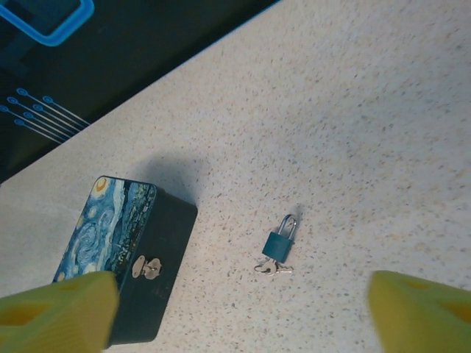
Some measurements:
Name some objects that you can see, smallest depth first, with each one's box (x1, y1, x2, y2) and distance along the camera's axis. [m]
1. blue padlock: [262, 214, 297, 263]; 0.281 m
2. small silver key: [255, 259, 293, 276]; 0.285 m
3. starry night metal box: [53, 176, 197, 345]; 0.300 m

